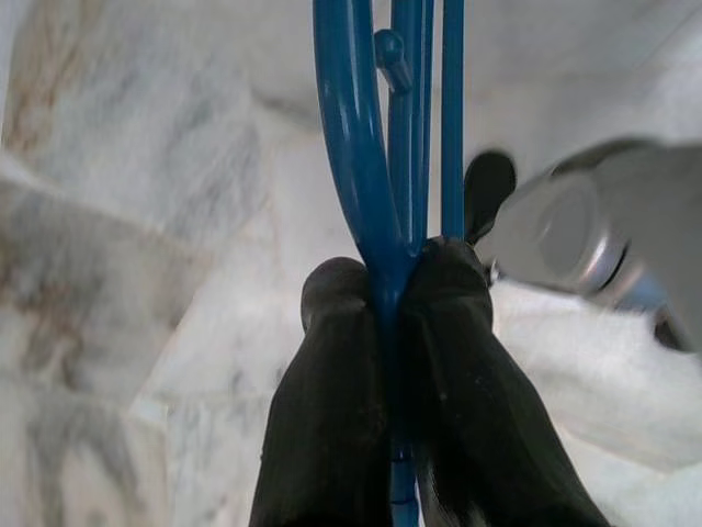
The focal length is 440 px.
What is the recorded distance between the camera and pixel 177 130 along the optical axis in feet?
2.121

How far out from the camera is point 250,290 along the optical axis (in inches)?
26.62

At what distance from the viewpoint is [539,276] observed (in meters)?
0.300

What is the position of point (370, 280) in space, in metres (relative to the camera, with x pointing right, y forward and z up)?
(0.003, 0.083, -0.002)

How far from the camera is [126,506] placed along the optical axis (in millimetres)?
778

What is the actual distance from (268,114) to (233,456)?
1.805 ft

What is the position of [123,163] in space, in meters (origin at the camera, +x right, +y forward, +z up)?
(-0.357, 0.666, 0.162)

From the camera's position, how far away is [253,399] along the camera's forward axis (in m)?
0.710

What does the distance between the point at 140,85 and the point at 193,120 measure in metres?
0.096

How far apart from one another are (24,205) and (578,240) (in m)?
0.803

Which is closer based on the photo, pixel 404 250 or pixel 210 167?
pixel 404 250

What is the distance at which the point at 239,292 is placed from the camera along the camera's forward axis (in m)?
0.679

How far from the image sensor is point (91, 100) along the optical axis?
0.656m

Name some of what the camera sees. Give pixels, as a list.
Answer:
- blue hanger (378,143)

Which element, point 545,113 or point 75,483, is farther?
point 75,483

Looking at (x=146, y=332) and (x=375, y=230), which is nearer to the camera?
(x=375, y=230)

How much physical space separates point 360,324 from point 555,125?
0.581 m

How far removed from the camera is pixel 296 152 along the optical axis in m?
0.630
